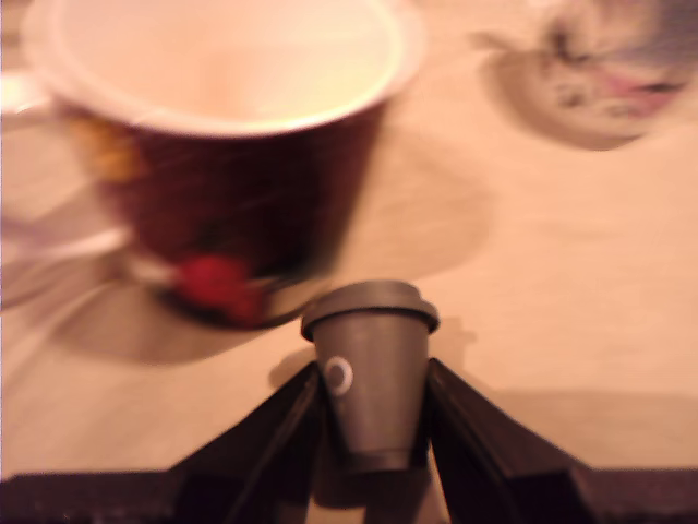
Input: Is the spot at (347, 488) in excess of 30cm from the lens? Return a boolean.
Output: False
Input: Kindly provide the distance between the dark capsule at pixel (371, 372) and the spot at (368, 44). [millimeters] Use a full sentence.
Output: A straight line from the dark capsule at pixel (371, 372) to the spot at (368, 44) would be 85mm long.
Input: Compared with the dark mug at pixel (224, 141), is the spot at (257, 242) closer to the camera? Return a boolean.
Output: False
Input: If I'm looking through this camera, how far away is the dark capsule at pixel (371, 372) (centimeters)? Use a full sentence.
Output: The dark capsule at pixel (371, 372) sits 10.6cm from the camera.
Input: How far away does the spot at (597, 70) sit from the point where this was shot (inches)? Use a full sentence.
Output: The distance between the lens and the spot at (597, 70) is 8.6in.
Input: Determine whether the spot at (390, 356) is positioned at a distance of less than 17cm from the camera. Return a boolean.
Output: True
